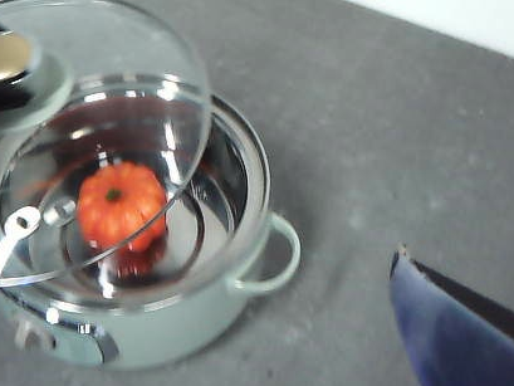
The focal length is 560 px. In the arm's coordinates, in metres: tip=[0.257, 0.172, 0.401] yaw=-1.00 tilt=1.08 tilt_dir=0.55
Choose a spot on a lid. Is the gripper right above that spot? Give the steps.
Lid: pixel (96, 108)
Spot straight below the gripper: below the image
Error right in the image ~ -0.080 m
Error up in the image ~ 0.309 m
Image right, in the arm's axes = (cos(yaw), sin(yaw)) = (cos(-1.00), sin(-1.00)) = (0.540, -0.841)
Image up, in the arm's axes = (-sin(yaw), cos(yaw)) = (0.841, 0.540)
Move = error right * image right + error up * image up = -0.080 * (0.540, -0.841) + 0.309 * (0.841, 0.540) = (0.217, 0.234) m
Target = tip + move = (0.257, 0.172) + (0.217, 0.234) = (0.474, 0.406) m
Distance to move = sqrt(0.217**2 + 0.234**2) = 0.319 m
Lined up (within 0.02 m)? 0.319 >= 0.02, so no
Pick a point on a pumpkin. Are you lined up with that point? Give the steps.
Pumpkin: pixel (120, 205)
Spot straight below the gripper: below the image
Error right in the image ~ -0.050 m
Error up in the image ~ 0.211 m
Image right, in the arm's axes = (cos(yaw), sin(yaw)) = (cos(-1.00), sin(-1.00)) = (0.540, -0.841)
Image up, in the arm's axes = (-sin(yaw), cos(yaw)) = (0.841, 0.540)
Move = error right * image right + error up * image up = -0.050 * (0.540, -0.841) + 0.211 * (0.841, 0.540) = (0.150, 0.156) m
Target = tip + move = (0.257, 0.172) + (0.150, 0.156) = (0.407, 0.328) m
Distance to move = sqrt(0.150**2 + 0.156**2) = 0.216 m
Lined up (within 0.02 m)? 0.216 >= 0.02, so no
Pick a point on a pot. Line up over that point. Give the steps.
Pot: pixel (161, 330)
Spot straight below the gripper: below the image
Error right in the image ~ -0.011 m
Error up in the image ~ 0.109 m
Image right, in the arm's axes = (cos(yaw), sin(yaw)) = (cos(-1.00), sin(-1.00)) = (0.540, -0.841)
Image up, in the arm's axes = (-sin(yaw), cos(yaw)) = (0.841, 0.540)
Move = error right * image right + error up * image up = -0.011 * (0.540, -0.841) + 0.109 * (0.841, 0.540) = (0.086, 0.068) m
Target = tip + move = (0.257, 0.172) + (0.086, 0.068) = (0.343, 0.240) m
Distance to move = sqrt(0.086**2 + 0.068**2) = 0.110 m
Lined up to begin with (within 0.02 m)? 0.110 >= 0.02, so no
